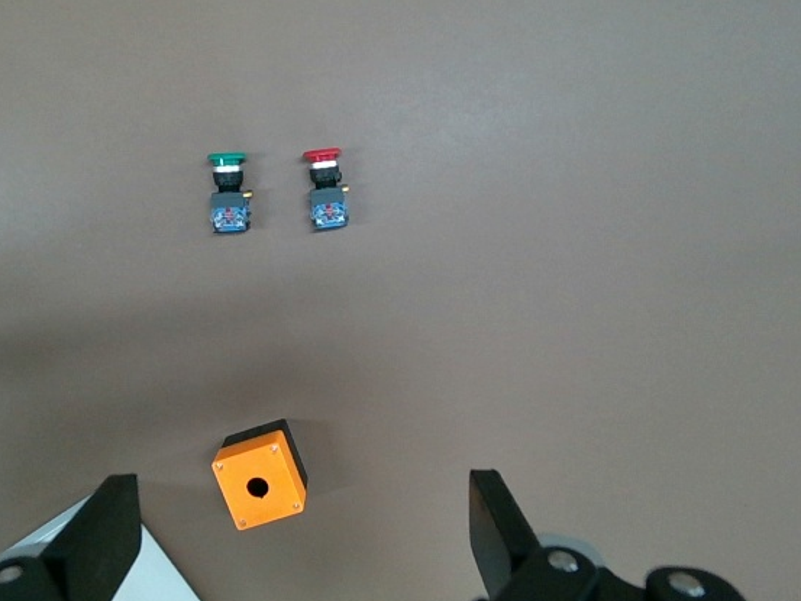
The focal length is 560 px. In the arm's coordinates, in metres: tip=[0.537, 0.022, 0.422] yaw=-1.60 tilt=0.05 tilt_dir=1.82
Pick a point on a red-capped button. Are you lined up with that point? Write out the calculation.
Red-capped button: pixel (325, 188)
Where the gripper would land: (349, 280)
Gap right in the image ≈ -0.021 m
Gap up in the image ≈ 0.095 m
Image right, in the arm's axes = (cos(yaw), sin(yaw)) = (cos(-1.60), sin(-1.60)) = (-0.029, -1.000)
Image up, in the arm's axes = (-sin(yaw), cos(yaw)) = (1.000, -0.029)
Move = gap right × image right + gap up × image up = -0.021 × (-0.029, -1.000) + 0.095 × (1.000, -0.029) = (0.096, 0.018) m
Goal = tip + move = (0.537, 0.022) + (0.096, 0.018) = (0.633, 0.040) m
Distance to move = √(0.096² + 0.018²) = 0.098 m
Lined up (within 0.02 m)? 0.098 ≥ 0.02, so no
